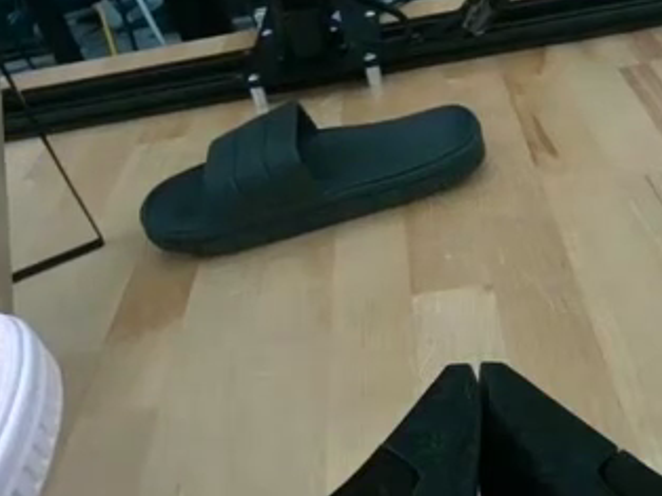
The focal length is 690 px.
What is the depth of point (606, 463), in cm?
7.0
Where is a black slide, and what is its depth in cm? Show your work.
Pixel: (294, 178)
Opposite edges: (141, 213), (473, 115)
Size in the image = sqrt((473 - 141)^2 + (213 - 115)^2) = 346 px
Physical size ≈ 23.6 cm
Distance = focal length * physical size / size in the image = 690 * 23.6 / 346 = 47.1 cm
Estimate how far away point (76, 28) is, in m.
2.16
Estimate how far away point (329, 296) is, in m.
0.41
